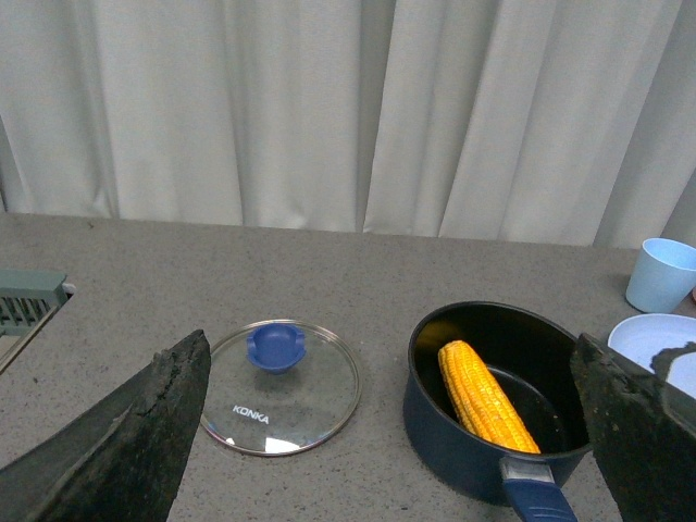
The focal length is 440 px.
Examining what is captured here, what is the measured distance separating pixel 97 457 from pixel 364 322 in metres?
0.476

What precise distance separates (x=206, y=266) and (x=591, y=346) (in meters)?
0.576

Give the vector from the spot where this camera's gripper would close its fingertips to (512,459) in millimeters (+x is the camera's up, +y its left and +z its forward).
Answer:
(-116, -106, 201)

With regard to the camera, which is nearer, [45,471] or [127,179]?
[45,471]

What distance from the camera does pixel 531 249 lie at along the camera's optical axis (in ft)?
2.321

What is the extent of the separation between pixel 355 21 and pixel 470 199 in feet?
0.997

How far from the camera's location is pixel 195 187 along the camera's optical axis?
0.677 metres

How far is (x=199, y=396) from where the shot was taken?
91 mm

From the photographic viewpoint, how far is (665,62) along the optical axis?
0.587 metres

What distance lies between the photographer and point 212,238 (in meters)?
0.675

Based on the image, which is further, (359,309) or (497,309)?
(359,309)

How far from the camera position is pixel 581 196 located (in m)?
0.679

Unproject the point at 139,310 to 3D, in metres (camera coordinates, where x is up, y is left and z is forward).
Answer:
(-0.052, 0.254, 0.529)

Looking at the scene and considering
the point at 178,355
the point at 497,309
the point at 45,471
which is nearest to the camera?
the point at 45,471

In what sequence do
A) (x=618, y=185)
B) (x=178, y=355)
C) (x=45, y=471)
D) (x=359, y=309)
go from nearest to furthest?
(x=45, y=471), (x=178, y=355), (x=359, y=309), (x=618, y=185)

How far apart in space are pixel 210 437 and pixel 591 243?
0.665 metres

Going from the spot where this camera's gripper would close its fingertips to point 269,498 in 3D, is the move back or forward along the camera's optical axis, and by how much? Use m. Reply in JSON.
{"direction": "forward", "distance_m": 0.245}

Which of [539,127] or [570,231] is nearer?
[539,127]

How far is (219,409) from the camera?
41.4cm

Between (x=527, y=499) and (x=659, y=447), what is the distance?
245 mm

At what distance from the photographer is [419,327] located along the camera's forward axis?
398 mm

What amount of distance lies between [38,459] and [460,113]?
2.106 feet

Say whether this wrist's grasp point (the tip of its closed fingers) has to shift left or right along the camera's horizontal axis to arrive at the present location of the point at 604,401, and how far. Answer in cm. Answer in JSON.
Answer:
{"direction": "right", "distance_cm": 4.1}

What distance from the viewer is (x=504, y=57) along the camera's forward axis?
0.549 m

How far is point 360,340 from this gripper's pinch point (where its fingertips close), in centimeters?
41.1

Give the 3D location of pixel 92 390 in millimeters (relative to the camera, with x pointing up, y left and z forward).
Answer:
(-121, 252, 426)

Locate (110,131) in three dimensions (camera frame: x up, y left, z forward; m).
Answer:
(0.201, 0.347, 0.630)
